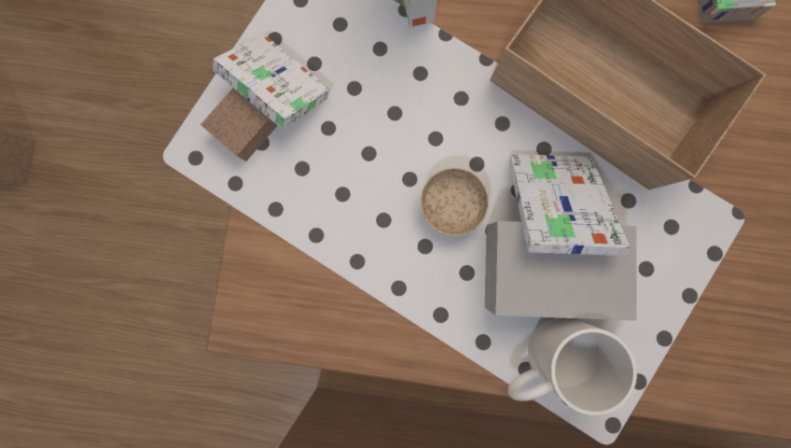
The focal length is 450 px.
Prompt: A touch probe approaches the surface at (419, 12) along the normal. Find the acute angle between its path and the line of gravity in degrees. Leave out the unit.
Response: 90

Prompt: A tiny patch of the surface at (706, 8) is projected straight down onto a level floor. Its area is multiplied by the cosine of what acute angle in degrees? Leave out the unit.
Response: 90

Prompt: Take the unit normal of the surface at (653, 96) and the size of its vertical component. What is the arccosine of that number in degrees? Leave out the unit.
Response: 0

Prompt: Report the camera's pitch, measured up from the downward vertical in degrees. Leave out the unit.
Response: 4

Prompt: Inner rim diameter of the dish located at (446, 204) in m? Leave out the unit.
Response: 0.068

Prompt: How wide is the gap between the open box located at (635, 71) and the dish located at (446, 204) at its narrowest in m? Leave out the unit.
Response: 0.101

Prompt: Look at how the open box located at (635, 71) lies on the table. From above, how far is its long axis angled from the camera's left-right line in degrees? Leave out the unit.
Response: 36

